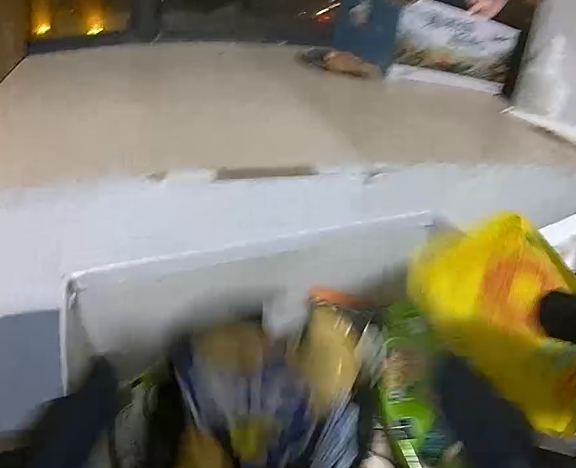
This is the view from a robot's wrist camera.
Query: Say the depth of the spot at <315, 250>. [mm]
Result: 285 millimeters
Query: How much distance lies between the spot at <163, 466> and the spot at <315, 250>, point to point (mm)?
Result: 175 millimeters
Query: I need to know which is nearer the camera, the spot at <163, 466> or the spot at <409, 164>.
Result: the spot at <163, 466>
Query: please estimate depth for the spot at <81, 104>
[mm]
Result: 405 millimeters
Query: Is it more than 200 millimeters from the camera to the spot at <214, 137>? True or false?
Result: true
Query: From the camera's point of view, which is nearer: the spot at <207, 326> or the spot at <281, 108>?
Result: the spot at <207, 326>
Query: Can you estimate how far the spot at <214, 137> is from the spot at <281, 108> (mm)?
Result: 115 millimeters
Query: How far are the spot at <81, 104> and the spot at <409, 164> from each other (mm)?
Result: 364 millimeters
